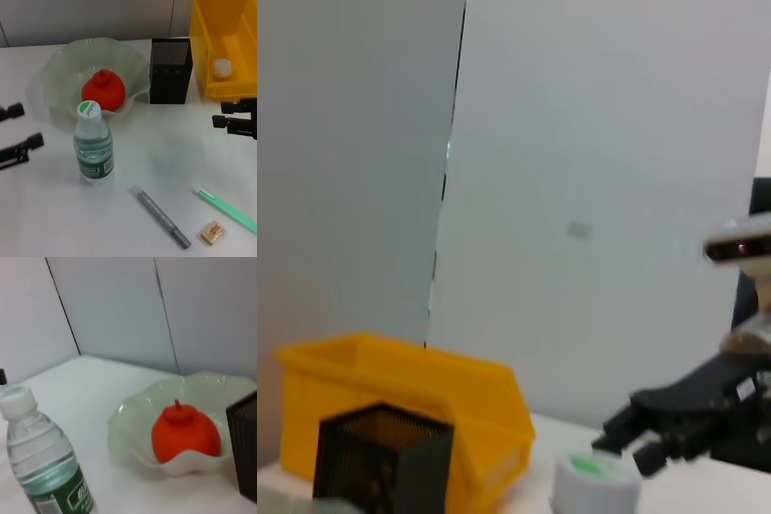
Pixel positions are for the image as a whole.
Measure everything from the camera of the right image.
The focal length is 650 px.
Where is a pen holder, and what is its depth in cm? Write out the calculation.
Location: (380, 461)
Edge pixels: (317, 452), (449, 467)
Span in pixels = √((449 - 317)² + (467 - 452)²) = 133 px
Actual span ≈ 9.6 cm
Depth = focal length × actual span / span in pixels = 650 × 9.6 / 133 = 46.9 cm
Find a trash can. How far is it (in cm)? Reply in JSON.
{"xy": [407, 396], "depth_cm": 54.0}
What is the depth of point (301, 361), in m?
0.590
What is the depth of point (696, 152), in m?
0.835
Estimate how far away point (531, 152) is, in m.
0.903
